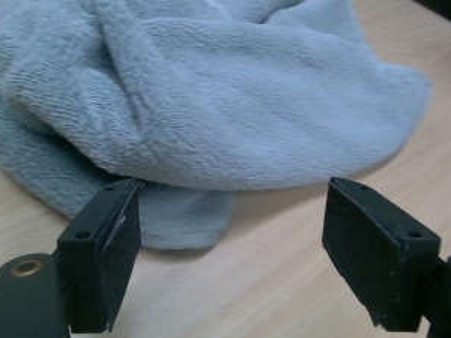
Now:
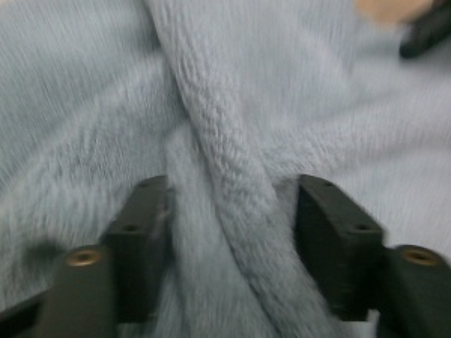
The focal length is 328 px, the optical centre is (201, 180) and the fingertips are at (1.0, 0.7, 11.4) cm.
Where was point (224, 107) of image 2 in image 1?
[358, 146]
